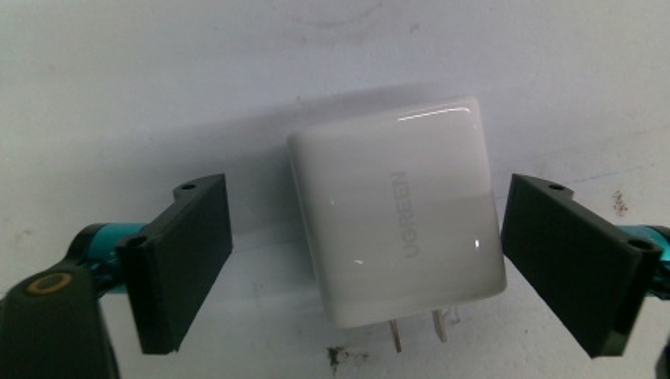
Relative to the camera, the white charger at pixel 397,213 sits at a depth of 7.6 centimeters.
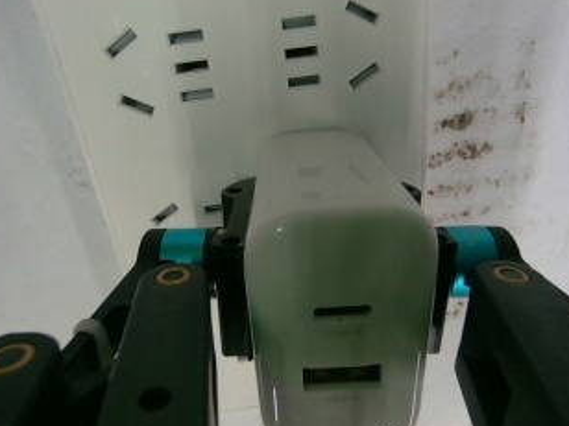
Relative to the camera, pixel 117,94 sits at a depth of 9.2 centimeters.
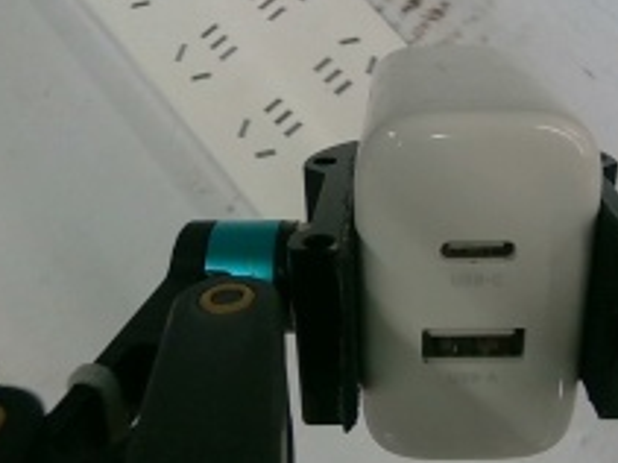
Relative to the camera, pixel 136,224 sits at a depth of 28.4 centimeters.
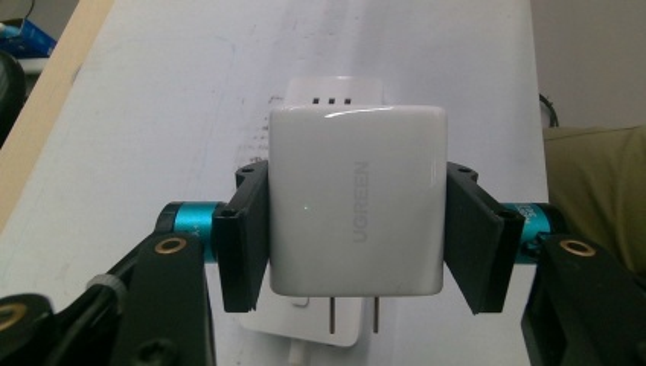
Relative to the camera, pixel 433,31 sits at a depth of 34.1 centimeters.
